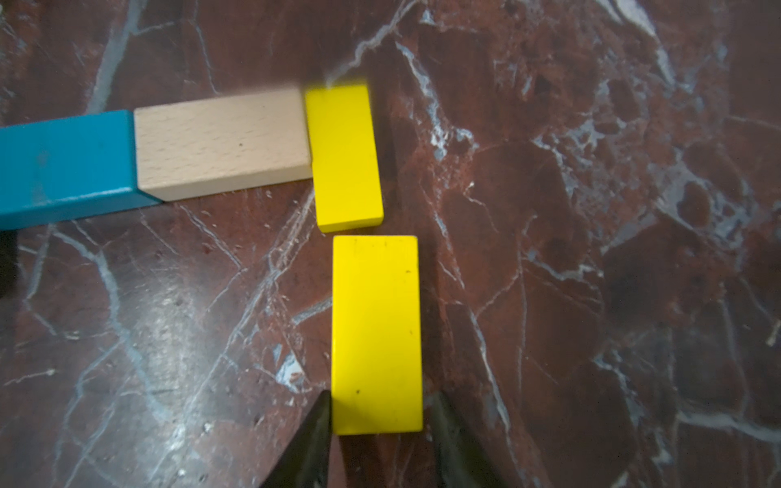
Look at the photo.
The breadth of the yellow block at [375, 346] is about 3 cm.
Measured end to end, the tan block at [229, 143] is approximately 6 cm.
From the teal block at [66, 160] to the yellow block at [375, 346] it is 12 cm.
